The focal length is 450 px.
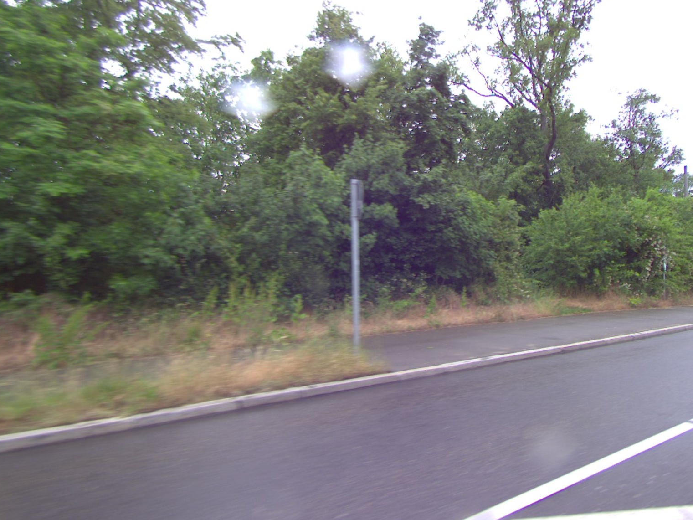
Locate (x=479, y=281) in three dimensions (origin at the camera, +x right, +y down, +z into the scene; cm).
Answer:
(491, 76, 1613)

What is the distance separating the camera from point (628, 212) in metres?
17.2

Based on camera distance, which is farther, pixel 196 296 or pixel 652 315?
pixel 652 315

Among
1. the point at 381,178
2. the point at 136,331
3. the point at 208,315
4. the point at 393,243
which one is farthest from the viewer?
the point at 393,243

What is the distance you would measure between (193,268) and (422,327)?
236 inches

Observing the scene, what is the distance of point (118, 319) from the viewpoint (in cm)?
1036

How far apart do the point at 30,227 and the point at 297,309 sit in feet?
20.4

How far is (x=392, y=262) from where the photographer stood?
14918 mm

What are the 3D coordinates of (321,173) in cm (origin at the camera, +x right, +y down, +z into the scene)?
(-62, -218, 1190)

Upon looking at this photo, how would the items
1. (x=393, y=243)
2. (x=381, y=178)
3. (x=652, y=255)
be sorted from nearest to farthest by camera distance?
(x=381, y=178)
(x=393, y=243)
(x=652, y=255)

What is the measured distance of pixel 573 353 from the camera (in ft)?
26.1

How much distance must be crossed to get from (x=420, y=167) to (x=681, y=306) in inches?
451

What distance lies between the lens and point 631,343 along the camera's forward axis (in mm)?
8927

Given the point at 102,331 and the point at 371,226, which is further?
the point at 371,226

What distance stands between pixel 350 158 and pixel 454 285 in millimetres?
6518

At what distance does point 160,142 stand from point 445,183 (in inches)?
363

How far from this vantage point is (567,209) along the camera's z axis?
17.6 metres

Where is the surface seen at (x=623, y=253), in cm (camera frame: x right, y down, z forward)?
(1194, -29, 1844)

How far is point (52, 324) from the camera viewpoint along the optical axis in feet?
30.4

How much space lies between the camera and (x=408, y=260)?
1510 centimetres

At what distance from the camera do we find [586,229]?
56.0 feet

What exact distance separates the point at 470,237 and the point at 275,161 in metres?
7.51

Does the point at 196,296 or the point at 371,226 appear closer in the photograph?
the point at 196,296
